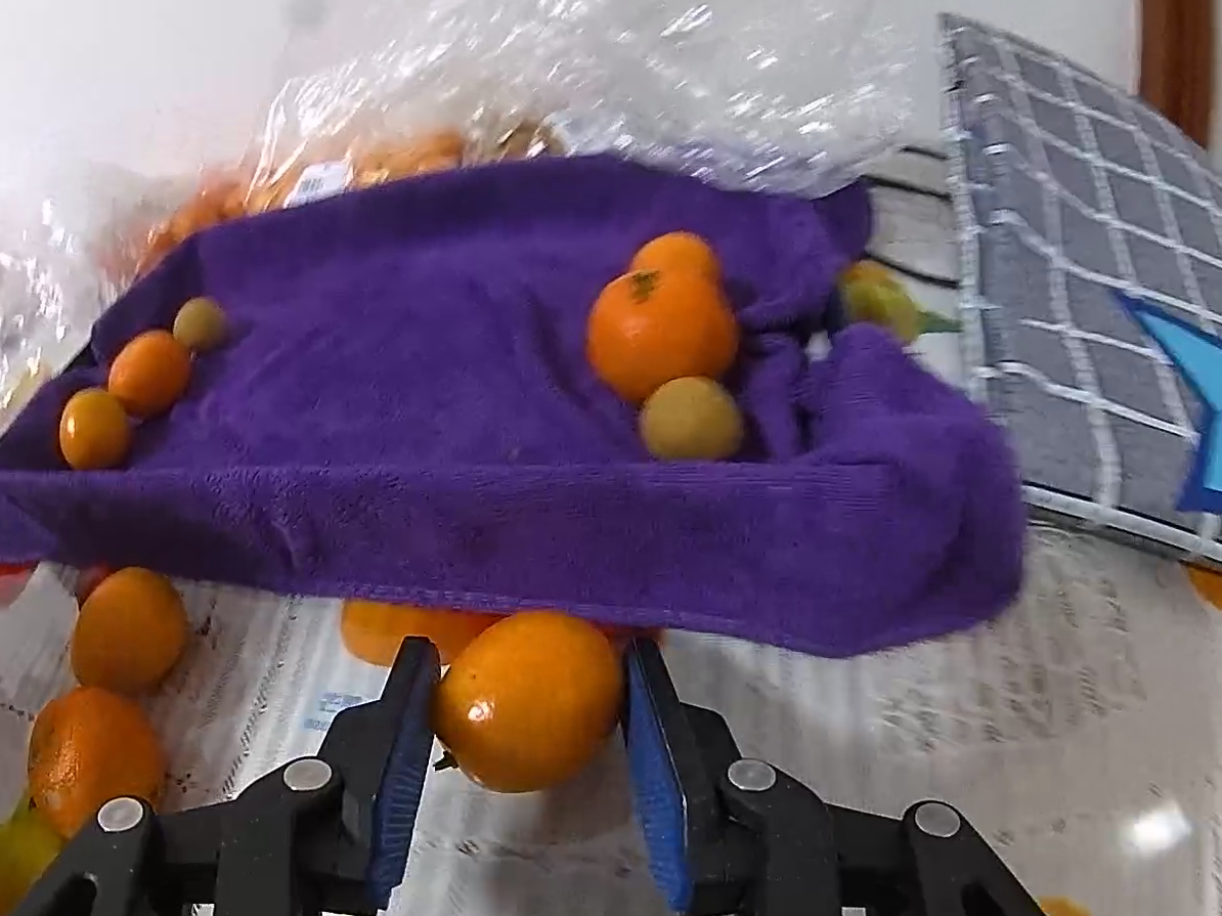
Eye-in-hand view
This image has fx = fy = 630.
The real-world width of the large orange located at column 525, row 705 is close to 3.5 cm.
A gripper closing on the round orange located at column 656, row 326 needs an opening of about 4.2 cm.
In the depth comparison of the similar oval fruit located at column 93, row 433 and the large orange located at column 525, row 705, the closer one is the large orange.
